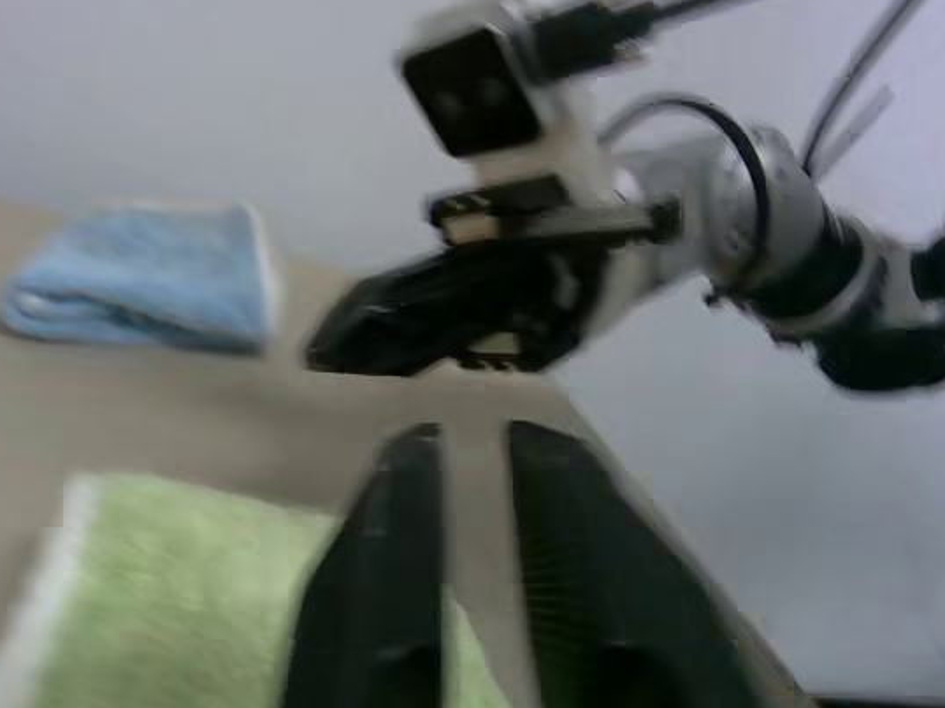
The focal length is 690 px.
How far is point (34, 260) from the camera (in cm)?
35.7
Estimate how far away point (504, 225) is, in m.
0.227
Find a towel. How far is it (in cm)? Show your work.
Location: (132, 273)
Edge pixels: (11, 278), (276, 278)
Apparent size = 276 - 11 = 265 px
Actual size ~ 13.5 cm
Distance = focal length * actual size / apparent size = 690 * 13.5 / 265 = 35.2 cm
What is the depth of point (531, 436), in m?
0.088
